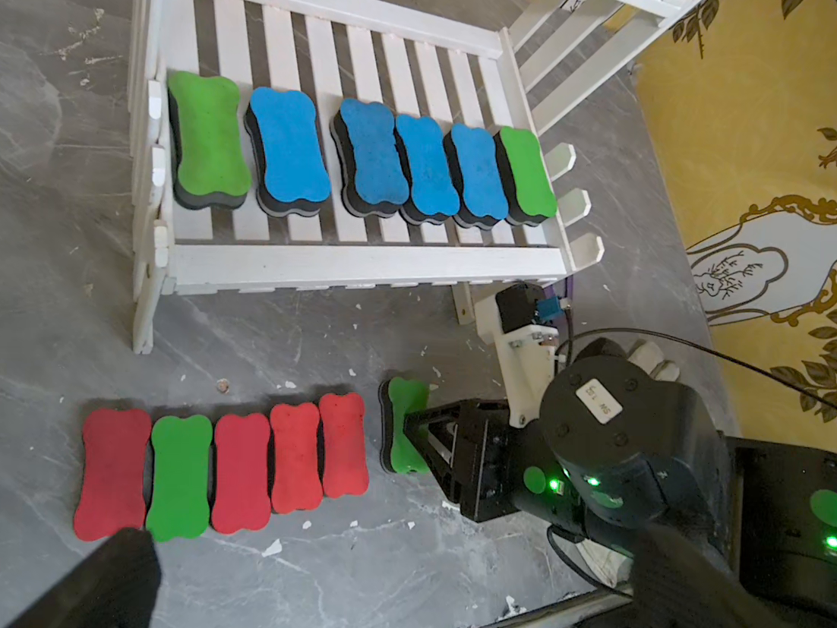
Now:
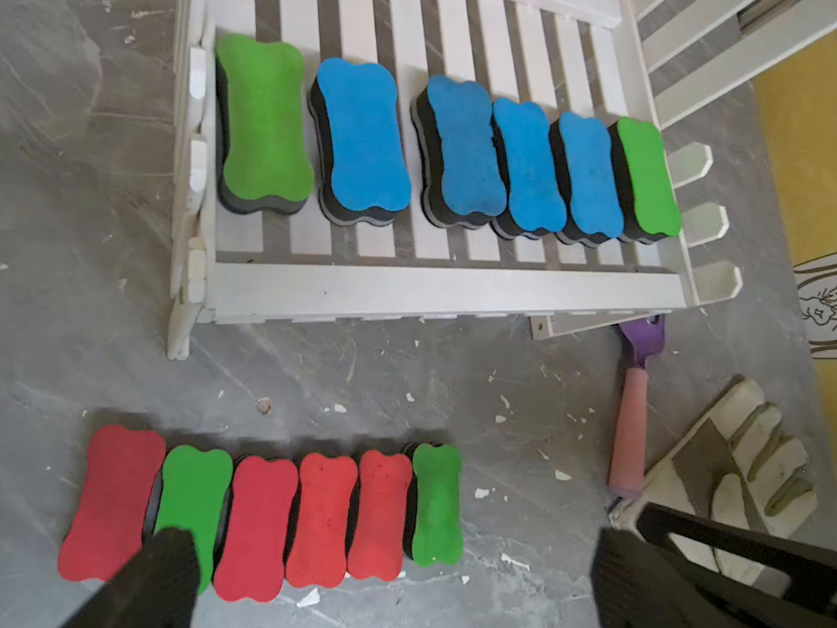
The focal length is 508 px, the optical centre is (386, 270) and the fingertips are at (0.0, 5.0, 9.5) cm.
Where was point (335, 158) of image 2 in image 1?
[267, 162]
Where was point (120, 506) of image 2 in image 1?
[118, 473]
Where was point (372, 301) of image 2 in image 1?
[304, 272]
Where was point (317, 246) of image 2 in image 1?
[256, 233]
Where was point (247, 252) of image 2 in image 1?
[200, 239]
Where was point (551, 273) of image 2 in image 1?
[451, 249]
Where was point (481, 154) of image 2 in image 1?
[387, 157]
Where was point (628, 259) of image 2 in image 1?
[517, 238]
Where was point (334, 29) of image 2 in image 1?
[263, 65]
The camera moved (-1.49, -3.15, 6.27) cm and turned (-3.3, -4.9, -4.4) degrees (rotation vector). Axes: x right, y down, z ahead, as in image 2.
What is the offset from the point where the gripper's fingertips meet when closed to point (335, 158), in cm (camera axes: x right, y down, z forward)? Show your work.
Match in image 1: (267, 162)
Lens distortion: small
Without the rotation = (267, 162) rotated by (3.3, 4.9, 4.4) degrees = (320, 126)
Disparity in y = 126 - 158 = -32 px
Pixels from centre = 126 - 270 = -144 px
Depth = (focal length × move down - pixels from centre × move ahead) / disparity = (508 × (-3.15) - (-144) × 6.27) / (-32) = (-1600.2 - (-902.88)) / (-32) = -697.32 / (-32) = 21.8 cm
Right of the camera ≈ -2.2 cm
Down from the camera ≈ -4.5 cm
From the fingertips = (right, down, depth) - fingertips = (-2.2, -4.5, 21.8) - (0.0, 5.0, 9.5) = (-2.2, -9.5, 12.3) cm
Between the fingers? no
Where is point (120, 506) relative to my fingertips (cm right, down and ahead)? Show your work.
Match in image 1: (118, 473)
Lens distortion: small
Without the rotation = (118, 473) rotated by (3.3, 4.9, 4.4) degrees = (163, 414)
Disparity in y = 414 - 506 = -92 px
Pixels from centre = 414 - 270 = 144 px
Depth = (focal length × move down - pixels from centre × move ahead) / disparity = (508 × (-3.15) - 144 × 6.27) / (-92) = (-1600.2 - 902.88) / (-92) = -2503.08 / (-92) = 27.2 cm
Right of the camera ≈ -14.3 cm
Down from the camera ≈ 11.9 cm
From the fingertips = (right, down, depth) - fingertips = (-14.3, 11.9, 27.2) - (0.0, 5.0, 9.5) = (-14.3, 6.9, 17.7) cm
Between the fingers? no
